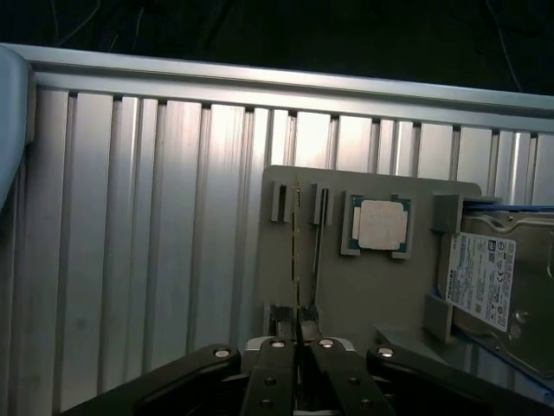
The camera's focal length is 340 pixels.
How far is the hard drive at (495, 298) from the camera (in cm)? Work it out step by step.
Physical size: about 9.9 cm
Edges: (495, 211), (495, 352)
Size in pixels = 352 - 211 = 141 px
Distance = focal length * physical size / size in pixels = 340 * 9.9 / 141 = 23.9 cm
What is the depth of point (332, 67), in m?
1.131
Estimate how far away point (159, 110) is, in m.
0.314
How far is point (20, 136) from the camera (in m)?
0.269
